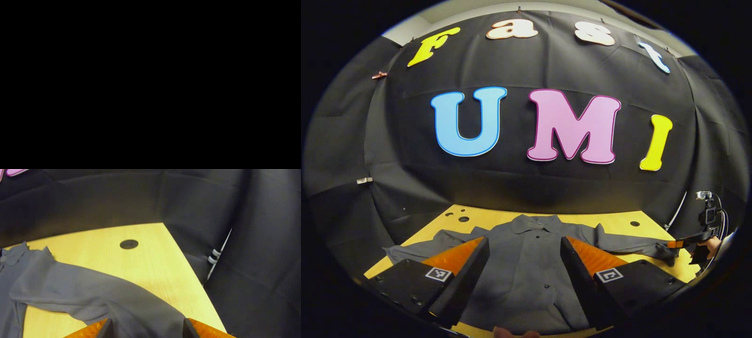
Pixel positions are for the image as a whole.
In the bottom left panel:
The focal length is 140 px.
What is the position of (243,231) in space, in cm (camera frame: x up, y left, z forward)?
(9.3, -31.9, 40.4)

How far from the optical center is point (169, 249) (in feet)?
1.266

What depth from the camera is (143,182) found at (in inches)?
15.12

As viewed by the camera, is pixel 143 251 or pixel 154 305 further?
pixel 143 251

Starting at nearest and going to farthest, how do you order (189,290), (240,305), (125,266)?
1. (189,290)
2. (125,266)
3. (240,305)

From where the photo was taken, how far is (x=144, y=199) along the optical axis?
17.29 inches

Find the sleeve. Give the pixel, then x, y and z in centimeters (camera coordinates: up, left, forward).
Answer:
[94, 297], at (-8.8, 9.9, 22.6)

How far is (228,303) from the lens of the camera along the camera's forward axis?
1.539ft

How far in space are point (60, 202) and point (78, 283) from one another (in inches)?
12.42

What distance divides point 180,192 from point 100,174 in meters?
0.266

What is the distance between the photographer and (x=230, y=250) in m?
0.467

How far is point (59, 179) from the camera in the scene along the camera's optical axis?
0.972 ft

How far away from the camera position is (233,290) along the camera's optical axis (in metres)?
0.450

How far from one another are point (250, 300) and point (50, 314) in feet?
1.947

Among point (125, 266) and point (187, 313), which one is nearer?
point (187, 313)

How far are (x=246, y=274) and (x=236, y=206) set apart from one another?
293 mm

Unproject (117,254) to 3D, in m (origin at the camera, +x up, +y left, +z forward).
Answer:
(-0.001, 0.088, 0.369)

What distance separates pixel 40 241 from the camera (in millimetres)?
437
